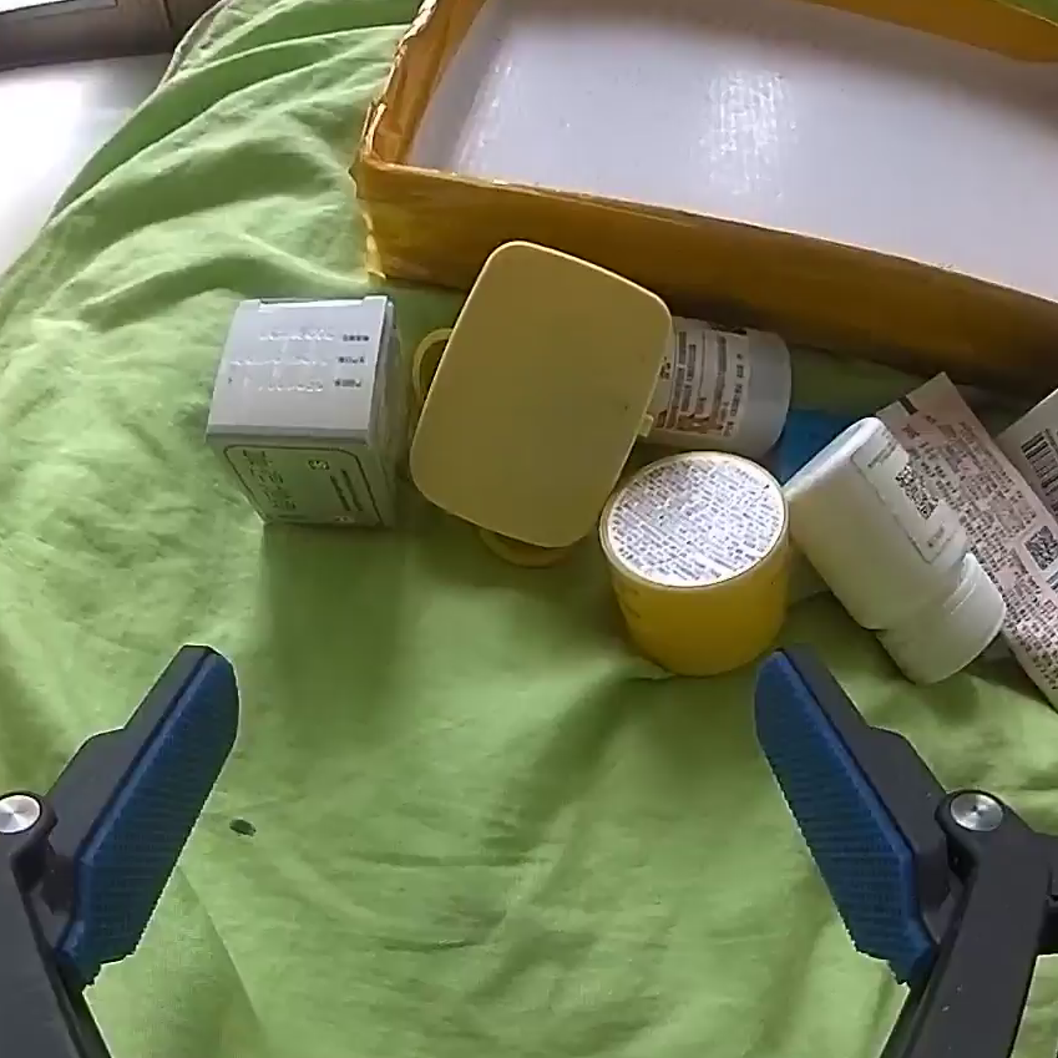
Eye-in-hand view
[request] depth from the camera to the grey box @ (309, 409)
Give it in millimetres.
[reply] 142 mm from the camera.
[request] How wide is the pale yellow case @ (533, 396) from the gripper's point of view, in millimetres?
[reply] Something like 45 mm.
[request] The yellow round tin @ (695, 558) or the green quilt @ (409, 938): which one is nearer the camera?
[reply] The nearer one is the green quilt.
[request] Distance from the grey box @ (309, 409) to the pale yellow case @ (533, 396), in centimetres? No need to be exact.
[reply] Somewhere around 5 cm.
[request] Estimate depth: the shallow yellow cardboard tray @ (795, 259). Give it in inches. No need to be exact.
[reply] The camera is 7 in from the shallow yellow cardboard tray @ (795, 259).
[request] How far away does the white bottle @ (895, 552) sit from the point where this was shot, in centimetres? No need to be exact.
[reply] It's roughly 15 cm from the lens.
